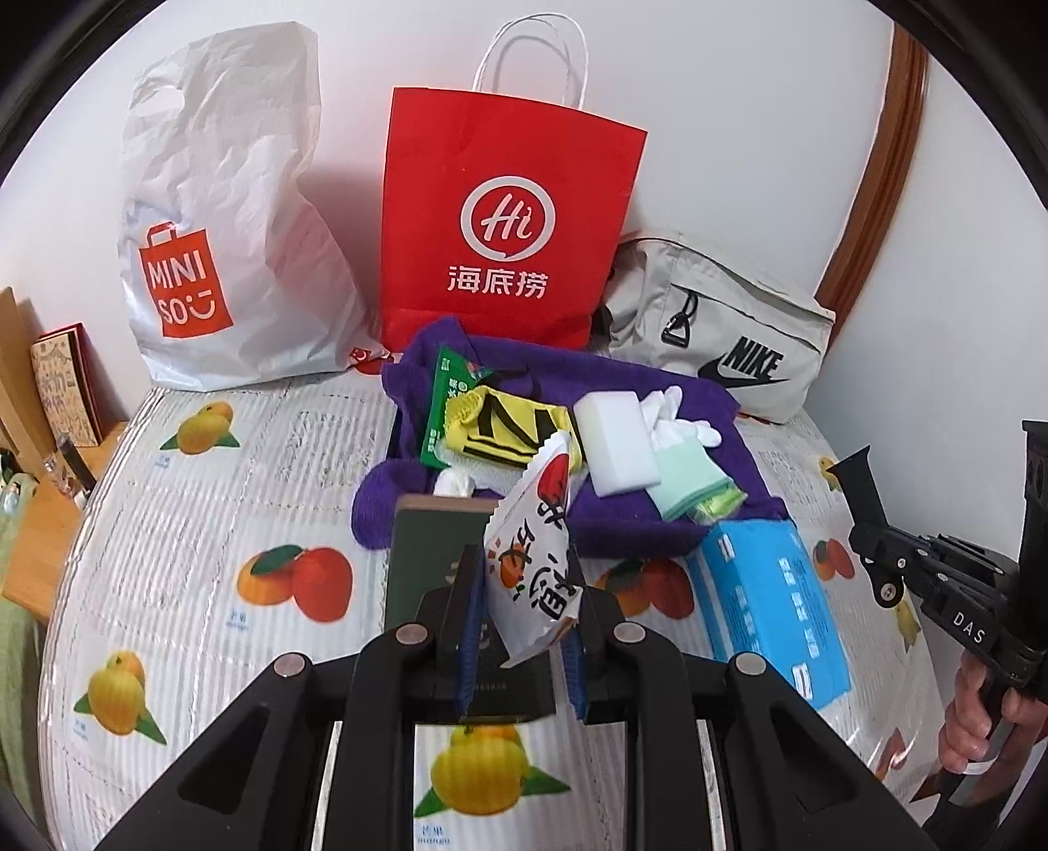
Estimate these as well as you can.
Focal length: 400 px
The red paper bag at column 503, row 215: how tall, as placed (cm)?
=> Around 26.0 cm
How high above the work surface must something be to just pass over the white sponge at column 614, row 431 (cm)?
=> Around 6.1 cm
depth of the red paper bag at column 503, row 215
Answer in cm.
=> Around 31.4 cm
